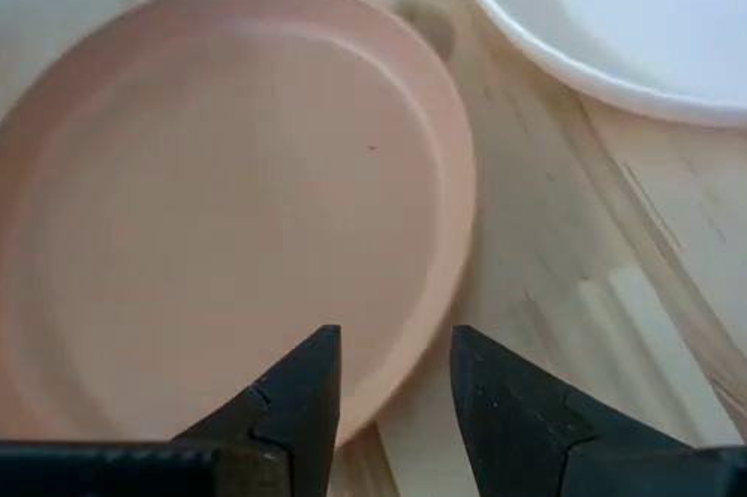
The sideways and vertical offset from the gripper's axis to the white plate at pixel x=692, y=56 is 98 millimeters to the right and 65 millimeters up.
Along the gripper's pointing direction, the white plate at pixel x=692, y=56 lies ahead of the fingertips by 73 millimeters.
